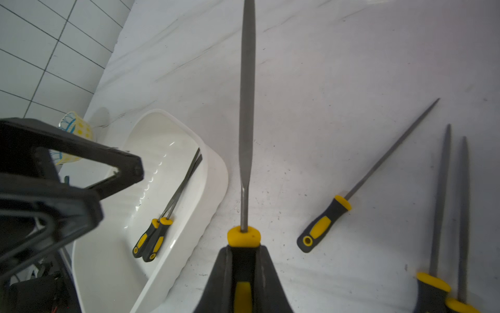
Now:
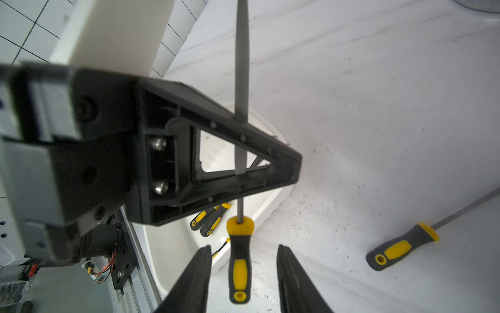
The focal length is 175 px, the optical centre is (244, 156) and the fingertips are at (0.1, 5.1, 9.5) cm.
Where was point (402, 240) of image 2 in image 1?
[323, 217]
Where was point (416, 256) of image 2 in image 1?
[337, 229]
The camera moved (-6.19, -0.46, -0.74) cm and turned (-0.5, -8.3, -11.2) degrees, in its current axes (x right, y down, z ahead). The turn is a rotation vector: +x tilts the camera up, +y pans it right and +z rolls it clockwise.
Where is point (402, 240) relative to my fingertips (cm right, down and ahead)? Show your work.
In image 1: (323, 217)
Lens distortion: small
Without the rotation = (323, 217) rotated by (0.5, 8.3, 11.2) degrees = (341, 238)
Shift in x = 341 − 402 = -61 px
Pixels from centre = 341 − 244 = 97 px
Depth = (focal length × move right − pixels from centre × move ahead) ÷ shift = (175 × (-6.19) − 97 × (-0.74)) ÷ (-61) = (-1083.25 − (-71.78)) ÷ (-61) = -1011.47 ÷ (-61) = 16.6 cm
Right of the camera ≈ 15.1 cm
Down from the camera ≈ 7.5 cm
From the fingertips = (right, down, depth) − fingertips = (15.1, 7.5, 16.6) − (0.1, 5.1, 9.5) = (15.0, 2.4, 7.1) cm
Is that point where the fingertips would close? no
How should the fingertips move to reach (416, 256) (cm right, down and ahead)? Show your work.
In image 1: (337, 229)
Lens distortion: small
Without the rotation = (337, 229) rotated by (0.5, 8.3, 11.2) degrees = (354, 254)
Shift in x = 354 − 416 = -62 px
Pixels from centre = 354 − 244 = 110 px
Depth = (focal length × move right − pixels from centre × move ahead) ÷ shift = (175 × (-6.19) − 110 × (-0.74)) ÷ (-62) = (-1083.25 − (-81.4)) ÷ (-62) = -1001.85 ÷ (-62) = 16.2 cm
Right of the camera ≈ 16.0 cm
Down from the camera ≈ 8.7 cm
From the fingertips = (right, down, depth) − fingertips = (16.0, 8.7, 16.2) − (0.1, 5.1, 9.5) = (15.9, 3.6, 6.7) cm
Is that point where the fingertips would close? no
